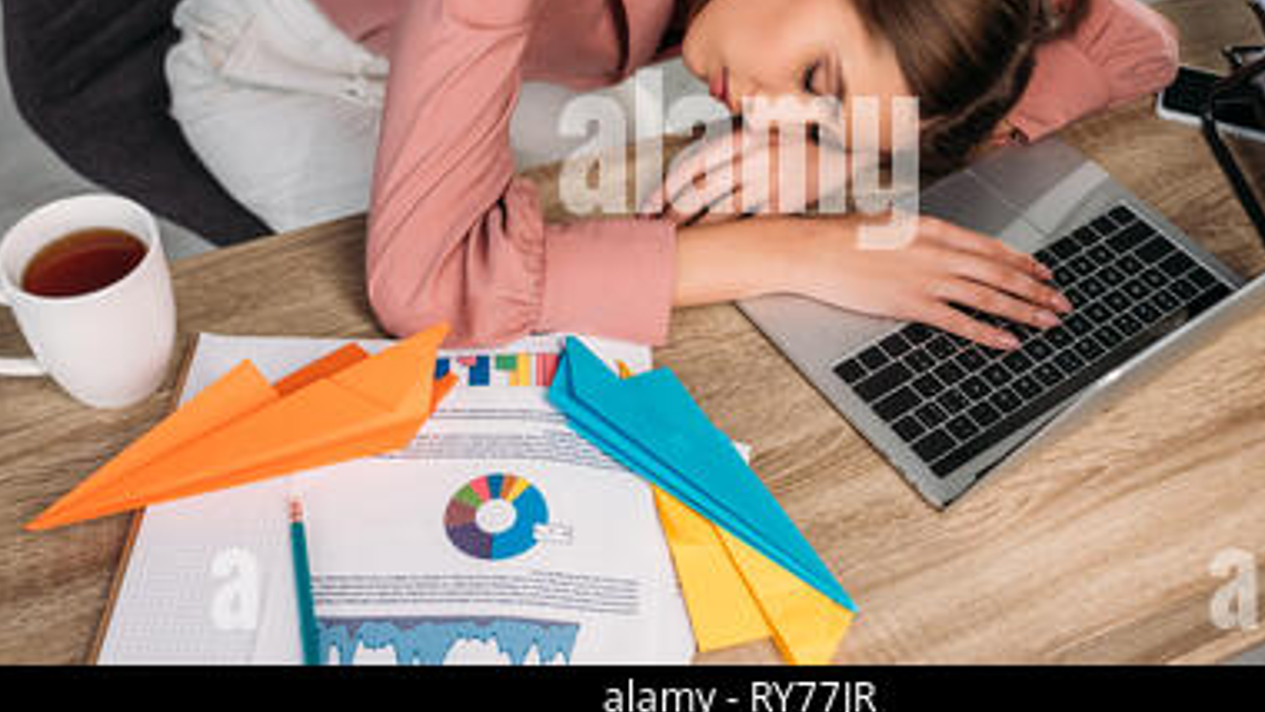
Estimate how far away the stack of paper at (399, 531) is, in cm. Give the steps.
Edges: (95, 651), (695, 651)
True span ≈ 34.0 cm
Apparent span = 695 - 95 = 600 px
Focal length ≈ 1250 px
Depth = focal length * true span / apparent span = 1250 * 34.0 / 600 = 70.8 cm
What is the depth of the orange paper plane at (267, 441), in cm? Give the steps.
Edges: (38, 514), (424, 425)
True span ≈ 23.5 cm
Apparent span = sqrt((424 - 38)^2 + (514 - 425)^2) = 396 px
Depth = focal length * true span / apparent span = 1250 * 23.5 / 396 = 74.2 cm
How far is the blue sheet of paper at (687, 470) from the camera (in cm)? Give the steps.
Edges: (548, 399), (853, 603)
True span ≈ 22.5 cm
Apparent span = sqrt((853 - 548)^2 + (603 - 399)^2) = 367 px
Depth = focal length * true span / apparent span = 1250 * 22.5 / 367 = 76.6 cm
